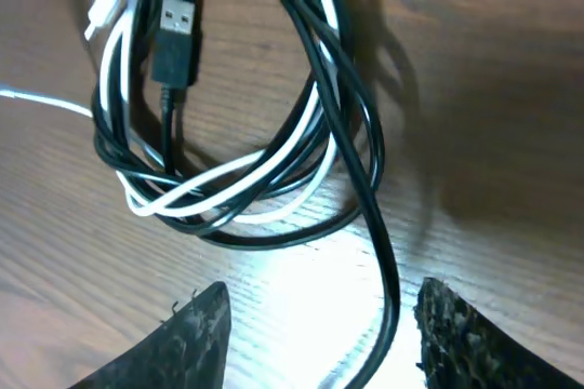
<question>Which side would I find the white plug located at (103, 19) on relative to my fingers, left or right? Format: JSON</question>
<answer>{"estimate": "left"}</answer>
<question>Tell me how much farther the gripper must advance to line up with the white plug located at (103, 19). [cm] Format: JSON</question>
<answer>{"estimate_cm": 10.5}</answer>
